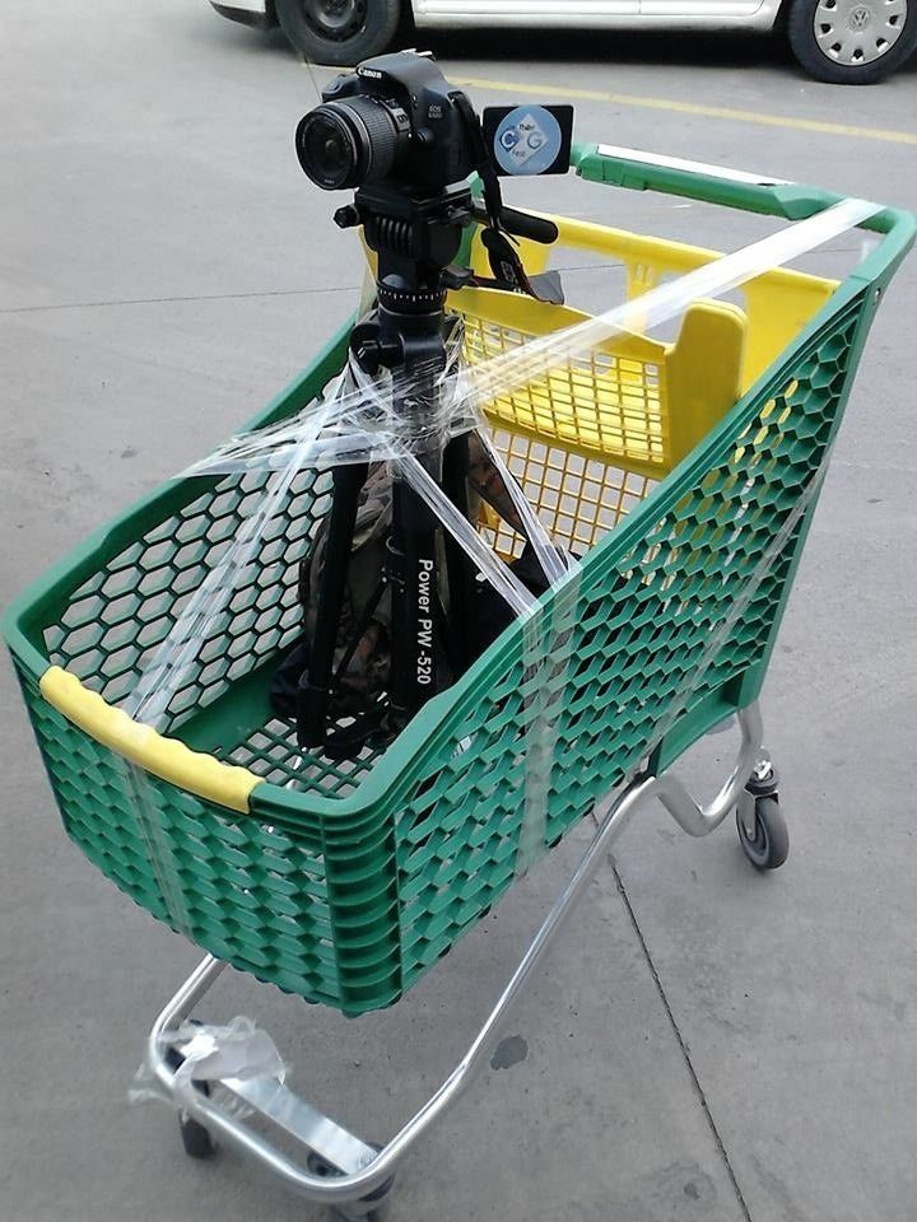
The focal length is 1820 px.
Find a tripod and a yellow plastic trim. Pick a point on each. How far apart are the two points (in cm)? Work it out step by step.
Tripod: pixel (442, 460), depth ≈ 185.5 cm
Yellow plastic trim: pixel (675, 259), depth ≈ 202.9 cm
Difference across the image ≈ 35.1 cm
Depth difference = 202.9 − 185.5 = 17.4 cm
Distance = √(difference across the image² + depth difference²) = √(35.1² + 17.4²) = 39.2 cm
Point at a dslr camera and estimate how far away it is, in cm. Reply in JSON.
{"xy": [391, 129], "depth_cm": 161.5}
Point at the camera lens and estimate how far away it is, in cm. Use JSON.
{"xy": [350, 141], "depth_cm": 158.7}
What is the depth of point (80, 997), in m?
2.322
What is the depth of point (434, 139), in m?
1.640
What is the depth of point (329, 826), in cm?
156.4
